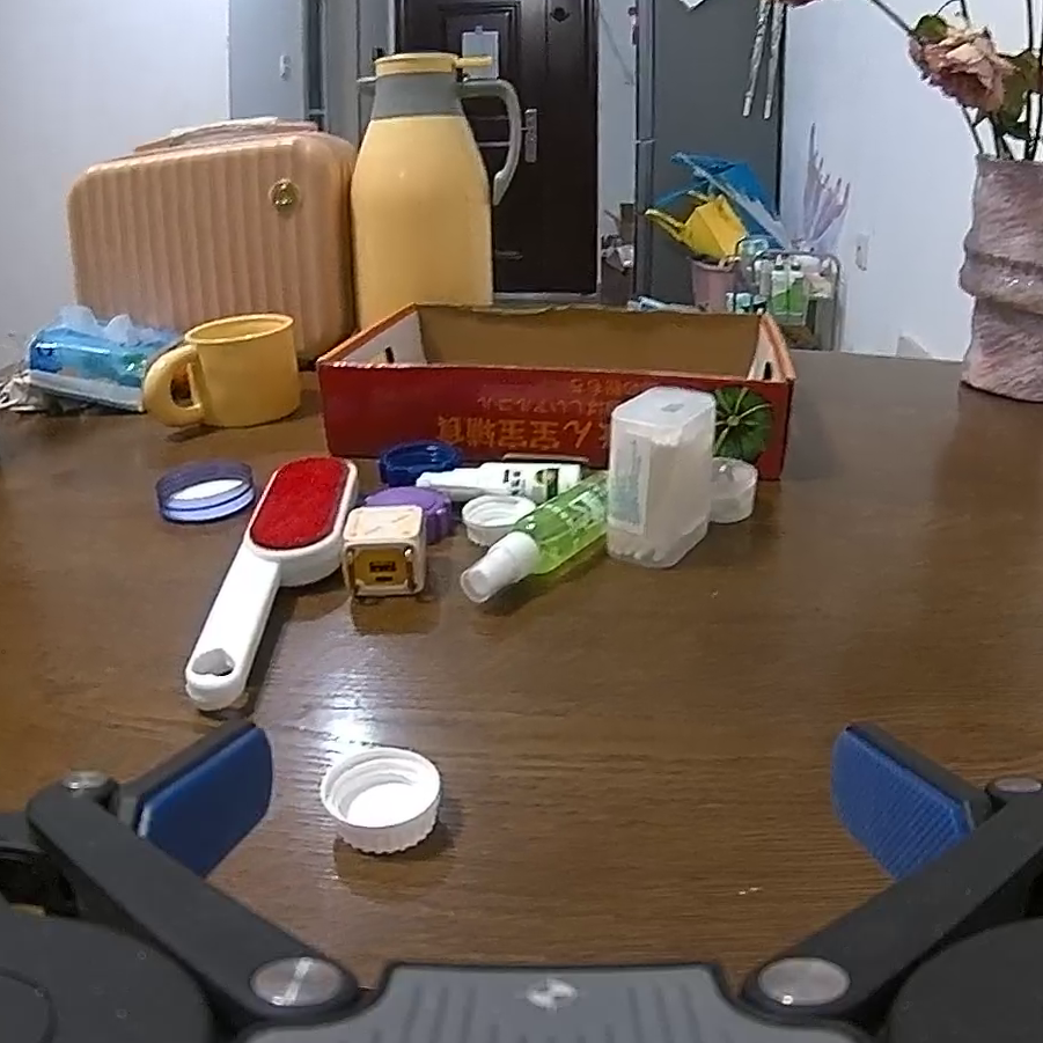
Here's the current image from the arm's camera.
The Euclidean distance from the white container at column 658, row 430 to the white bottle cap at column 509, row 560 measures 0.100m.
Out of the white bottle cap at column 509, row 560 and the box at column 504, row 383, the one further from the camera is the box.
The camera is separated from the white container at column 658, row 430 by 0.437m.
